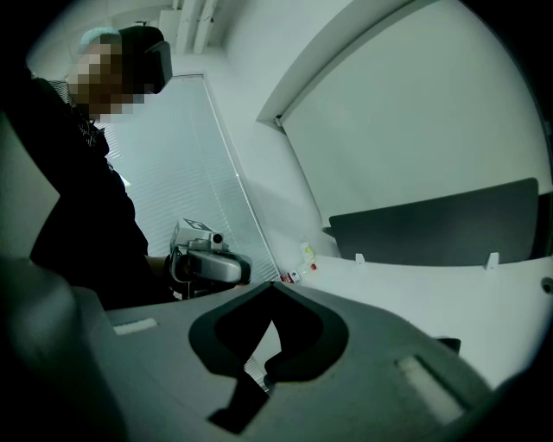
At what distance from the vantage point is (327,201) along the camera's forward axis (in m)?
0.77

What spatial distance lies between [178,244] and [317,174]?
2.514ft

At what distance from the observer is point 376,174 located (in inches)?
19.04

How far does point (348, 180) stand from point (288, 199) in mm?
373

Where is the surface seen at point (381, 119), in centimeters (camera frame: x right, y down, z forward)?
(43.2, -40.2, 36.5)

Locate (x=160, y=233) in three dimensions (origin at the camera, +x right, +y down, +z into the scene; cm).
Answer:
(-53.1, 7.1, 48.6)

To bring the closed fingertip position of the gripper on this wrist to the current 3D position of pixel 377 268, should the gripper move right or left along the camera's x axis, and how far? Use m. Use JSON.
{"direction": "right", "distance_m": 0.423}

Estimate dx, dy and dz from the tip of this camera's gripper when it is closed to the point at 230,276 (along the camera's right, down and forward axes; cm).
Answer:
(-4.3, 1.2, 2.6)

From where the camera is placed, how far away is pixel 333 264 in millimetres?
617

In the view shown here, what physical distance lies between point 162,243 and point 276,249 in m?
0.59

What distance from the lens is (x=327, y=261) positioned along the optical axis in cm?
67.3

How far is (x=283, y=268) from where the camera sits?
75.4 cm

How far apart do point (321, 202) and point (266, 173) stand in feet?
1.29

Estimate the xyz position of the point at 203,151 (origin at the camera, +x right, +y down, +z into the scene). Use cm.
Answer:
(-39.6, -36.9, 62.3)

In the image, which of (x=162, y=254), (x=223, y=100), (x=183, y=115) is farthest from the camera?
(x=223, y=100)

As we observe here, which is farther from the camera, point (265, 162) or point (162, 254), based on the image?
point (265, 162)

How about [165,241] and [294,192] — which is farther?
[294,192]

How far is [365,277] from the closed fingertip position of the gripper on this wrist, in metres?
0.52

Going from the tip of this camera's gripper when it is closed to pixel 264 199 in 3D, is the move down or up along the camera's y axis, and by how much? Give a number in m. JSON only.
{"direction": "up", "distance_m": 0.159}

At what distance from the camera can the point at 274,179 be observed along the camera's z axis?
0.79m

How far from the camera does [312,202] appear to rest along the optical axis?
0.91 m

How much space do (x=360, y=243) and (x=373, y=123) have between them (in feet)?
1.72

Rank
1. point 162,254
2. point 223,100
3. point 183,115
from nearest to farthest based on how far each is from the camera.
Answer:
point 162,254 → point 183,115 → point 223,100

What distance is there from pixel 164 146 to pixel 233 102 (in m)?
0.56

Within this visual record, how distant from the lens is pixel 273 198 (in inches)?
30.48

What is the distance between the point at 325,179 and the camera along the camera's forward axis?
2.365ft

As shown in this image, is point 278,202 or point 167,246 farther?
point 278,202
